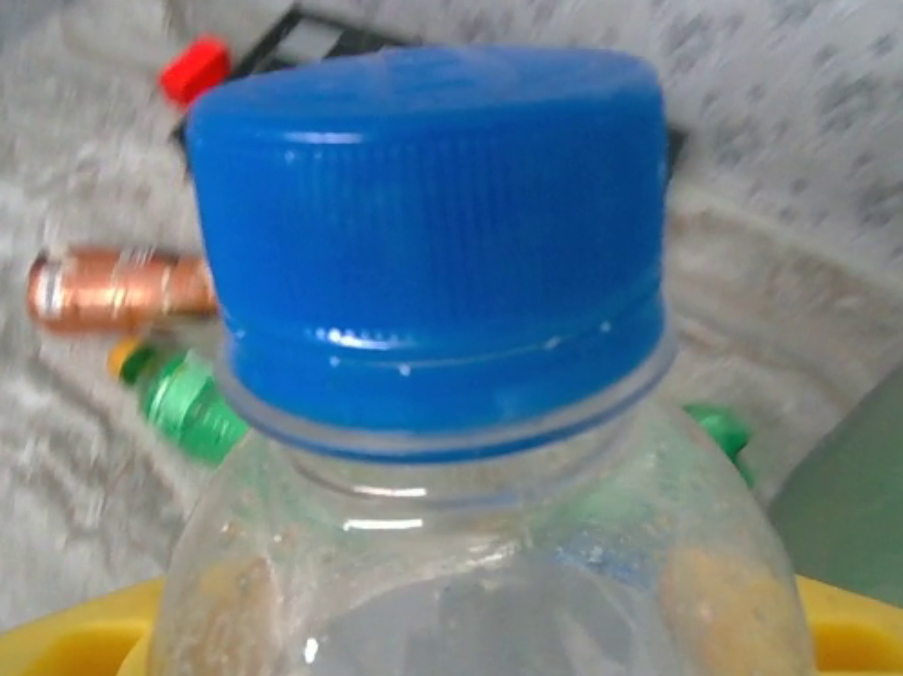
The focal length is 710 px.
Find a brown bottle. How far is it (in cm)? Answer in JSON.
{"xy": [86, 289], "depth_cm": 44.6}
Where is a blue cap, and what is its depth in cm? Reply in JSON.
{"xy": [433, 218], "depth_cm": 5.7}
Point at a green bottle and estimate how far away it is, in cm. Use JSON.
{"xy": [171, 380], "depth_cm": 41.2}
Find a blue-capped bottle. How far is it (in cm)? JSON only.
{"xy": [466, 546], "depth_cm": 6.7}
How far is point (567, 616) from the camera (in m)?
0.063
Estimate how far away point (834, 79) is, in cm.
46.9
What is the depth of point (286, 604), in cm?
6.6
